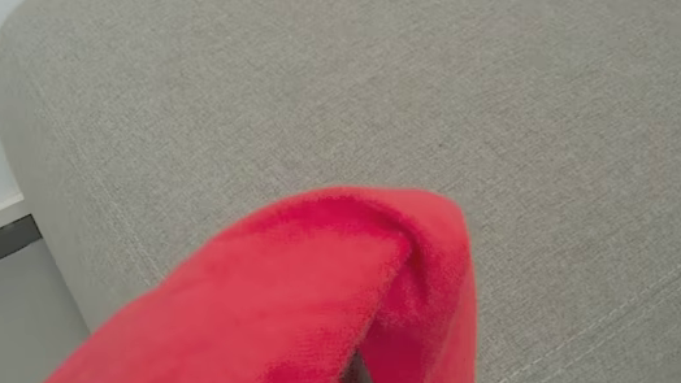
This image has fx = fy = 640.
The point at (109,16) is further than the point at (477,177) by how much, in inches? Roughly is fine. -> 6 inches
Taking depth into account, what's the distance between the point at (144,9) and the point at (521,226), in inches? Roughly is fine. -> 11 inches
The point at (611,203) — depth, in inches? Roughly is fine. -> 11 inches
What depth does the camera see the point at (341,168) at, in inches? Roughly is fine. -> 12 inches
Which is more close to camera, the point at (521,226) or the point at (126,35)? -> The point at (521,226)
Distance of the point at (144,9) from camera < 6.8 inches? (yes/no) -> No
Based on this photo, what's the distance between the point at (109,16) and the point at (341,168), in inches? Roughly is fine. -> 9 inches
